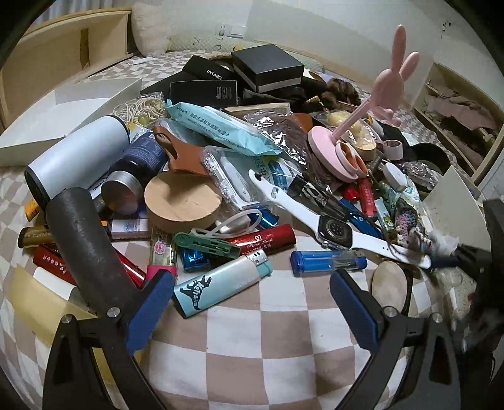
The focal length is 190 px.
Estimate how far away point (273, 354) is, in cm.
10.9
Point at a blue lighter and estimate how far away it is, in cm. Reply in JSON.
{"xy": [326, 263], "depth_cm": 16.1}
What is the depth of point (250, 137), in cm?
18.4
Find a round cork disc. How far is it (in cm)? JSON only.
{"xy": [182, 205], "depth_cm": 13.9}
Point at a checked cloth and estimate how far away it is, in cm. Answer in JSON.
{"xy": [267, 353], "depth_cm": 11.0}
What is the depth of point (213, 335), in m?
0.113
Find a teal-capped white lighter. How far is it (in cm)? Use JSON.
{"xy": [220, 284], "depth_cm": 13.1}
